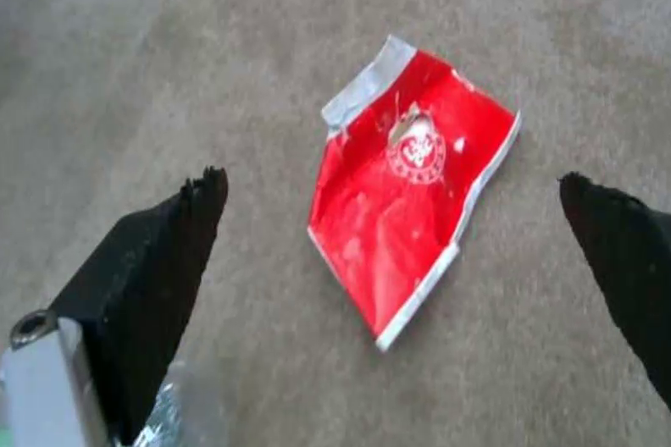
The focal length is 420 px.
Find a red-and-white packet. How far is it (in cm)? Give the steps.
Position in the image: (420, 139)
Opposite edges: (330, 267), (463, 77)
Size in pixels = sqrt((463 - 330)^2 + (267 - 77)^2) = 232 px
True size ≈ 14.5 cm
Distance from the camera = focal length * true size / size in pixels = 420 * 14.5 / 232 = 26.2 cm
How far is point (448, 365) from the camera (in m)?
0.237
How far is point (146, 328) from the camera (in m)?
0.082
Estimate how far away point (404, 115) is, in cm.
27.3
